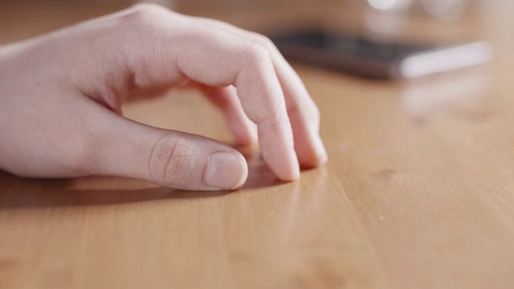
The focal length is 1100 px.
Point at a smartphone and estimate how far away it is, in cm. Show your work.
Position in the image: (379, 55)
Endpoints: (274, 43), (486, 61)
Apparent size = sqrt((486 - 274)**2 + (61 - 43)**2) = 213 px
Real size ~ 10.5 cm
Depth = focal length * real size / apparent size = 1100 * 10.5 / 213 = 54.2 cm
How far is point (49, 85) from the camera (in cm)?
36.8
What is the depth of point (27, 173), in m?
0.371
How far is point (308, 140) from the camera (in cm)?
38.1
